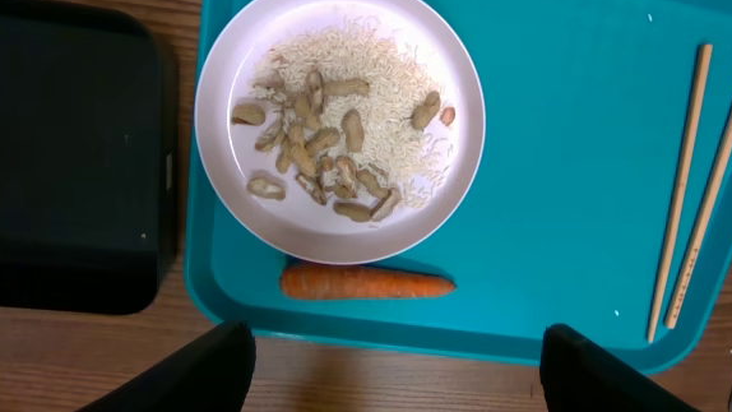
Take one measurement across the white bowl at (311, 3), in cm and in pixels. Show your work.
True size ≈ 18.5 cm
Edge pixels: (195, 119), (483, 119)
Apparent size = 483 - 195 = 288 px
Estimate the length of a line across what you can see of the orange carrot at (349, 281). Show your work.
True size ≈ 12.4 cm
Edge pixels: (279, 281), (449, 281)
Apparent size = 449 - 279 = 170 px
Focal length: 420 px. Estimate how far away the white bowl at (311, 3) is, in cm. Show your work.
Distance from the camera = focal length × true size / apparent size = 420 × 18.5 / 288 = 27.0 cm
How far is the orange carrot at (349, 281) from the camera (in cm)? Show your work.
Distance from the camera = focal length × true size / apparent size = 420 × 12.4 / 170 = 30.6 cm
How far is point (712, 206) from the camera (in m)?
0.325
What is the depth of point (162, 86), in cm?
25.1
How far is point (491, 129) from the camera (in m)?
0.299
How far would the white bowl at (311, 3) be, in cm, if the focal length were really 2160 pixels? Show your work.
Distance from the camera = focal length × true size / apparent size = 2160 × 18.5 / 288 = 138.8 cm
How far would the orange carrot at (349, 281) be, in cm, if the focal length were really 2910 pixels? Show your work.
Distance from the camera = focal length × true size / apparent size = 2910 × 12.4 / 170 = 212.3 cm
